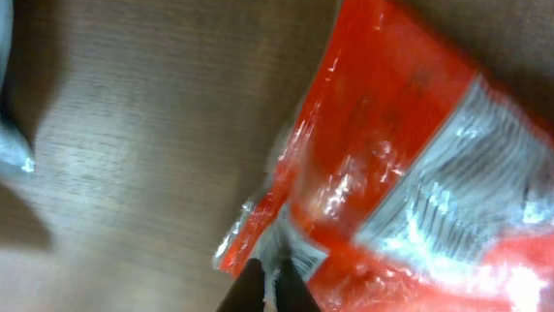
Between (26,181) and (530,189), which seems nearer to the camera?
(530,189)

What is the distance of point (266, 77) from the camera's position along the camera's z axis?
0.10m

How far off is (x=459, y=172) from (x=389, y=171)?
0.061 ft

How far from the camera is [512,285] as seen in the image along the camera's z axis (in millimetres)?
101

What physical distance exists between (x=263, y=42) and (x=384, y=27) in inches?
1.31

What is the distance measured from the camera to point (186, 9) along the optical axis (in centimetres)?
9.2

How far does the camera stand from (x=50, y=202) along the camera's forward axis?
142 mm

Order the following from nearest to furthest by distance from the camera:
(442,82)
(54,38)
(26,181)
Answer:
1. (442,82)
2. (54,38)
3. (26,181)

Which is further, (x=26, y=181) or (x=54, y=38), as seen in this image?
(x=26, y=181)

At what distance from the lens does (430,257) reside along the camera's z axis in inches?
3.93

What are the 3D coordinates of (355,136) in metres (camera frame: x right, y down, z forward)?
(0.023, -0.006, 0.094)

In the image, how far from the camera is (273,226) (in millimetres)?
111

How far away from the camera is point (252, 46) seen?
0.09 meters

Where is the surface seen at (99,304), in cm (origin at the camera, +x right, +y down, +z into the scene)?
(-10.1, 8.4, 17.3)

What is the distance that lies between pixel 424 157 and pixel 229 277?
99mm

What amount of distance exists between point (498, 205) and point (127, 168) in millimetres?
128

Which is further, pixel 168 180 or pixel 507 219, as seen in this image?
pixel 168 180

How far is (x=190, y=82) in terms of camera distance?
10.2 cm

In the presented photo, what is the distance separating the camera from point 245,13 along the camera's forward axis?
0.09m

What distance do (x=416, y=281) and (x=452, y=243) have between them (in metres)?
0.02

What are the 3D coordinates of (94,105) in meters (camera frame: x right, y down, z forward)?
(-0.067, -0.019, 0.113)

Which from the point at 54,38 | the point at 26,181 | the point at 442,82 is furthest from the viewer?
the point at 26,181

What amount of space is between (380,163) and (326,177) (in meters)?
0.02
